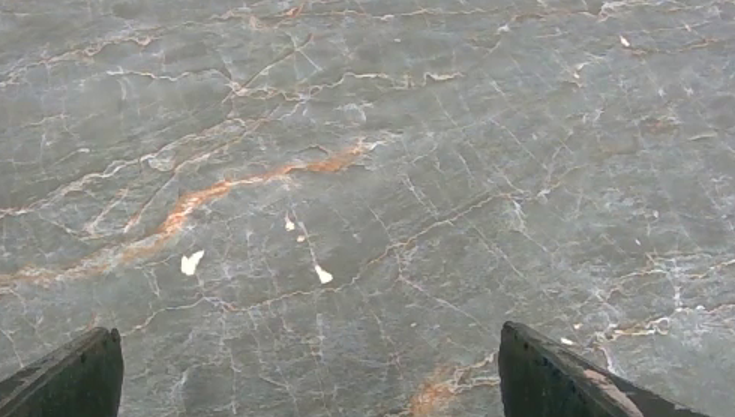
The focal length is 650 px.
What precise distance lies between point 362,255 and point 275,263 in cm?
3.1

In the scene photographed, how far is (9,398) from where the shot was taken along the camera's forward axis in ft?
0.311

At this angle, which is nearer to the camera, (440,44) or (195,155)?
(195,155)

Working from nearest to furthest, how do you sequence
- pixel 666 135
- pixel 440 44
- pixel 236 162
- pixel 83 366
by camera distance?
pixel 83 366
pixel 236 162
pixel 666 135
pixel 440 44

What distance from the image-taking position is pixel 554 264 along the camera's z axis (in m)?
0.236

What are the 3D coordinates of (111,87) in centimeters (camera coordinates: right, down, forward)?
(-10.9, -5.1, 27.2)

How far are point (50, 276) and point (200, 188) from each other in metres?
0.063

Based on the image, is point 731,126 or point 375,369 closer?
point 375,369

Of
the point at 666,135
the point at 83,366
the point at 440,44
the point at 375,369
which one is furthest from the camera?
the point at 440,44

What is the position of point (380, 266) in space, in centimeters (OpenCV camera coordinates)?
(0.4, 2.1, 23.2)

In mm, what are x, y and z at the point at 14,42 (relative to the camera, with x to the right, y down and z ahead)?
(-158, -74, 284)

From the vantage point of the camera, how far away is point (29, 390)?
0.321ft

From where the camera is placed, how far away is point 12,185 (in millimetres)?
241

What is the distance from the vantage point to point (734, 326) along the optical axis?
22.8cm

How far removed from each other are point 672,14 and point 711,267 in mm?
134

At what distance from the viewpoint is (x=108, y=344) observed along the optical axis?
0.437ft

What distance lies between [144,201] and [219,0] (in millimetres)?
114

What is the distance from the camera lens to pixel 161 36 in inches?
11.42

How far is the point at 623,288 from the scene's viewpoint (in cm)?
23.3

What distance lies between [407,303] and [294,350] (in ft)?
0.138

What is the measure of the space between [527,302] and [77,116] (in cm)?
19.2

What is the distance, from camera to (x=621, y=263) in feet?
0.783

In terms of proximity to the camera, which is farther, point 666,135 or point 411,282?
point 666,135
